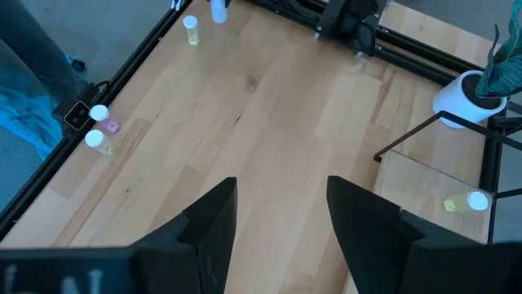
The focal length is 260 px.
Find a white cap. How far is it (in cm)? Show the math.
Position in the image: (477, 199)
Opposite edges: (467, 200), (488, 200)
Span in the image = 488 − 467 = 21 px
True span ≈ 2.9 cm
Distance from the camera = focal length × true span / span in the image = 260 × 2.9 / 21 = 35.9 cm
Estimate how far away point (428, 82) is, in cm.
59.1
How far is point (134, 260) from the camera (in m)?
0.034
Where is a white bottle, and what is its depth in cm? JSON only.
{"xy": [220, 15], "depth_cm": 58.9}
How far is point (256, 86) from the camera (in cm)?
54.8
